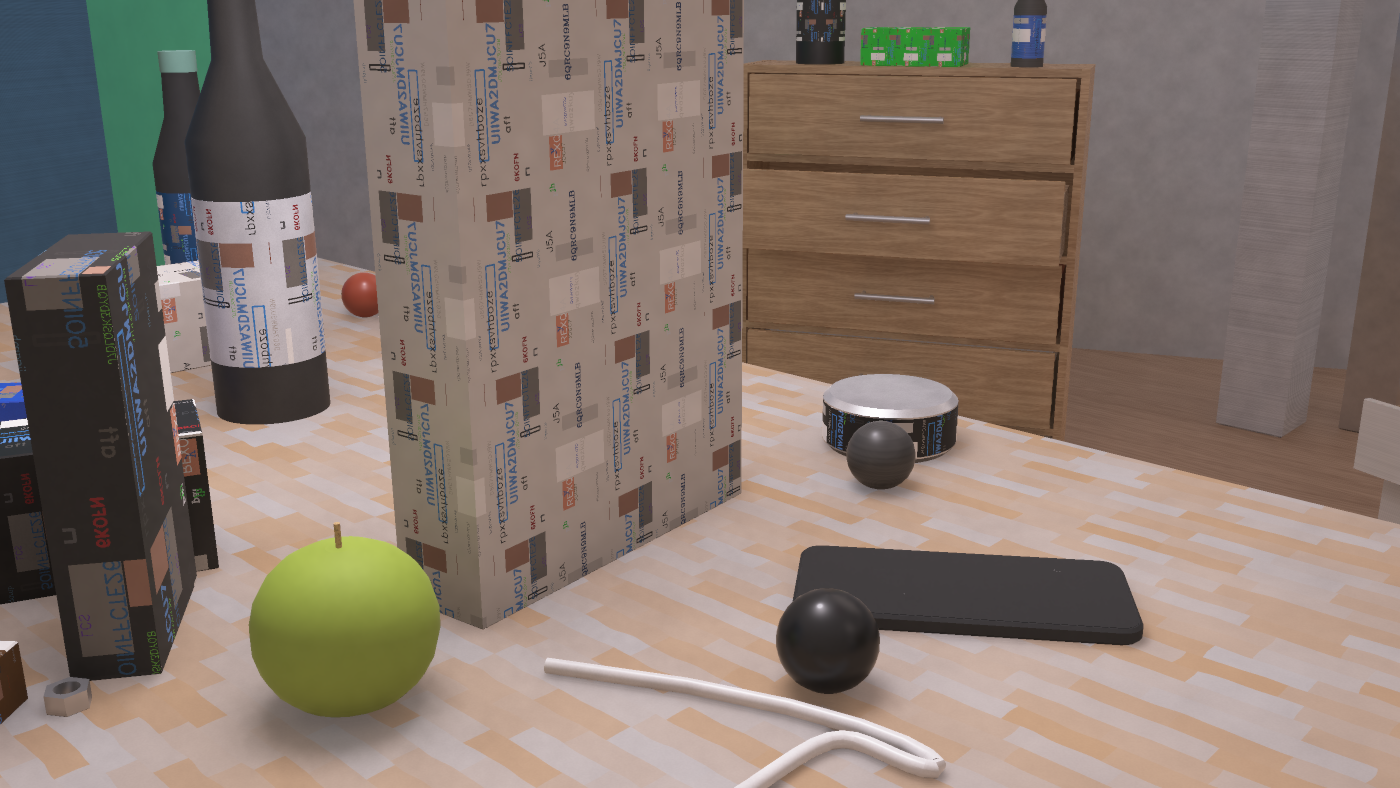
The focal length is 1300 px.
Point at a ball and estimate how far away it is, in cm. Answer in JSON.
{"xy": [827, 641], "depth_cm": 51.8}
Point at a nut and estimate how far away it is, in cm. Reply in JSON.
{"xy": [67, 696], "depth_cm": 52.4}
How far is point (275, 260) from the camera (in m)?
0.852
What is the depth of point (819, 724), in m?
0.517
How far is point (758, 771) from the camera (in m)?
0.476
